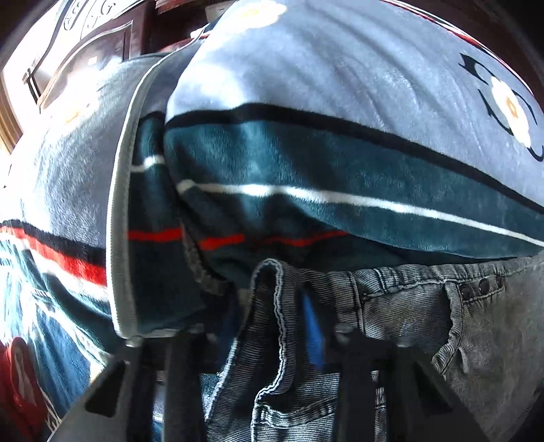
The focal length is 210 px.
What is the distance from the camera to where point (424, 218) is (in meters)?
0.11

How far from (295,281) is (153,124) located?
124 millimetres

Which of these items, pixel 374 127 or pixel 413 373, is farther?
pixel 374 127

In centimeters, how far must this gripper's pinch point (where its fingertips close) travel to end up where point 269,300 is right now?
3.5

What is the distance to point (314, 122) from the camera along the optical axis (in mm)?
95

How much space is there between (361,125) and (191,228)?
4.24 inches

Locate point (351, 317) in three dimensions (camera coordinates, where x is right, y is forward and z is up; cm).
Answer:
(4.4, 9.7, -4.4)

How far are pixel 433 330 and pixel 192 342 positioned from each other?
146 mm

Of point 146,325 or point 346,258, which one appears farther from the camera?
point 346,258

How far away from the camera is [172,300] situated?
0.09 metres

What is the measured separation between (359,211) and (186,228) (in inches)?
3.73

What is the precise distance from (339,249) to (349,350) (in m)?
0.07

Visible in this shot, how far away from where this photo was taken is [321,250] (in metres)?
0.13

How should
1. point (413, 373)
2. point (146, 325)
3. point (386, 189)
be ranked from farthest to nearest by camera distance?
1. point (386, 189)
2. point (146, 325)
3. point (413, 373)

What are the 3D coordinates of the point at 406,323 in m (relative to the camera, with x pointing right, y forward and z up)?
(0.087, 0.102, -0.057)

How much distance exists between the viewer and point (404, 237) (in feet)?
0.38

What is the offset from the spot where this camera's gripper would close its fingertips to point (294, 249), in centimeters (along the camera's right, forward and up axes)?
(1.6, -0.6, 2.5)

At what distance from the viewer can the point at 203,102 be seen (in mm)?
97

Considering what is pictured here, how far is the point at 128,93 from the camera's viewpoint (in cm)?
10.7

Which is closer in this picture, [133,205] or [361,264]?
[133,205]

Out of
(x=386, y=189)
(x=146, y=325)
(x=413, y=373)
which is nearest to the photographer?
(x=413, y=373)

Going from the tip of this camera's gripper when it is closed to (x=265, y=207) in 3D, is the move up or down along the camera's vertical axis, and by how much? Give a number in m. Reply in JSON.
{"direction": "up", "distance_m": 0.048}

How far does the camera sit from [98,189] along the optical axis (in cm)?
8.4

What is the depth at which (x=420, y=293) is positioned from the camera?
10.6 centimetres

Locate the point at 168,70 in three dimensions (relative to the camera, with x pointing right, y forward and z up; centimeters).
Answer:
(-8.5, 12.1, 13.9)

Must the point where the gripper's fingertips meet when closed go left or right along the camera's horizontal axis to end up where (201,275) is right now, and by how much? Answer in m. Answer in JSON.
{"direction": "left", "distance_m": 0.034}

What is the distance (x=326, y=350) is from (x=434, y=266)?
0.12m
